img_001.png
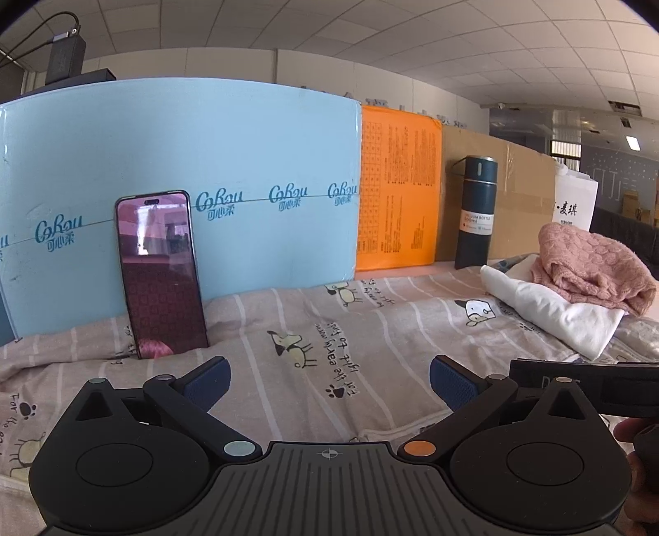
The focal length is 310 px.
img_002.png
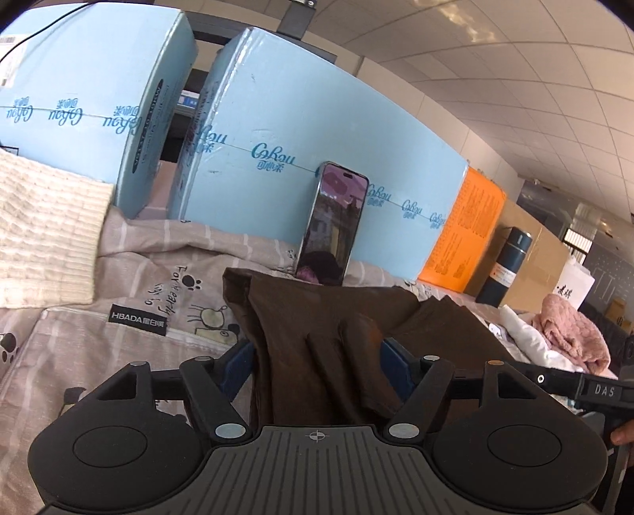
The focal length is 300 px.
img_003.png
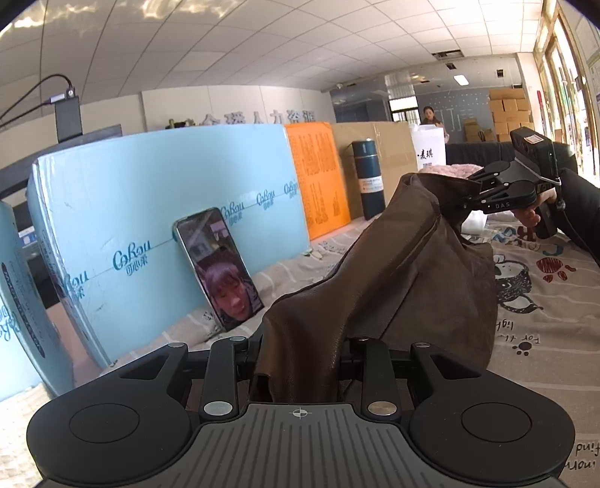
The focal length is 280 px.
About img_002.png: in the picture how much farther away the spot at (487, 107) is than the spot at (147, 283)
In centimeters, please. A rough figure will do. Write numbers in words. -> two hundred ninety-four centimetres
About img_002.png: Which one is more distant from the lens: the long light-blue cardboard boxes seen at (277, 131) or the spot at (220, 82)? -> the long light-blue cardboard boxes seen at (277, 131)
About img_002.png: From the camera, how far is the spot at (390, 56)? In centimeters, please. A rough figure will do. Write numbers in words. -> three hundred nine centimetres
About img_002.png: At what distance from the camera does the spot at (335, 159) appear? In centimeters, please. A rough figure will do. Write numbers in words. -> thirty-six centimetres
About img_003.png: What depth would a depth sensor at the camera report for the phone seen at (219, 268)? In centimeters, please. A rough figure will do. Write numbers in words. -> thirty-five centimetres
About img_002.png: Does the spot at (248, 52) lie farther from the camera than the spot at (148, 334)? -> yes
